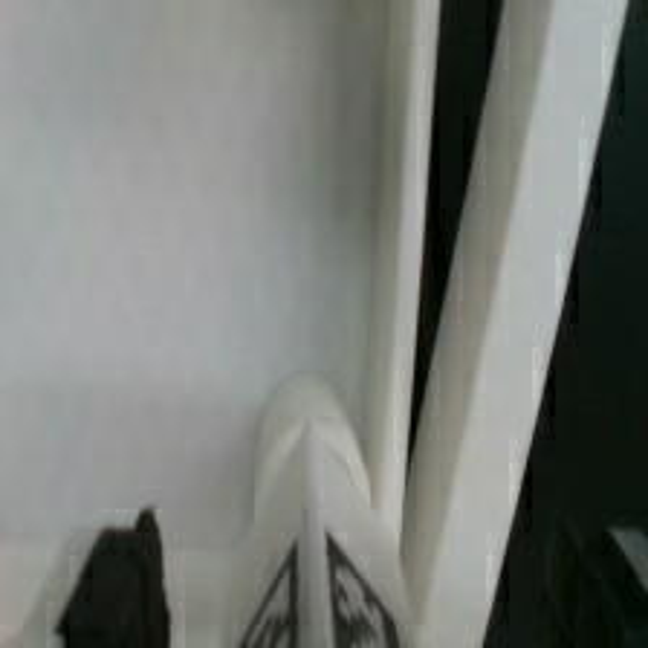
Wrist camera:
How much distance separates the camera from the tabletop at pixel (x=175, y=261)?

13.8 centimetres

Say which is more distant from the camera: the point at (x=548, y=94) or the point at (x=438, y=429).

the point at (x=438, y=429)

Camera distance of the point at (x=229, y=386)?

14.6 centimetres

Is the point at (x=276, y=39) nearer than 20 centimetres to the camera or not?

yes

